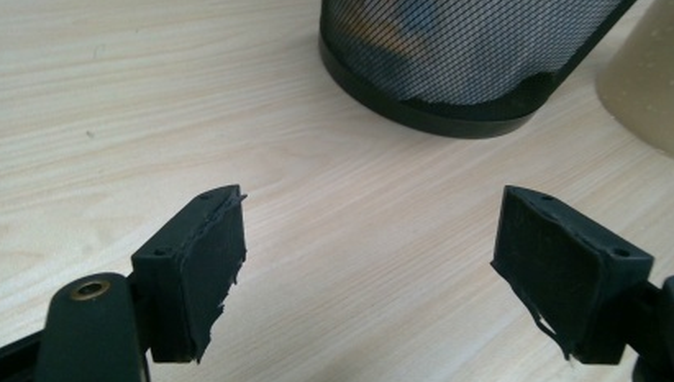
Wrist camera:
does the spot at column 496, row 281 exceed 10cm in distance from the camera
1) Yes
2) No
1)
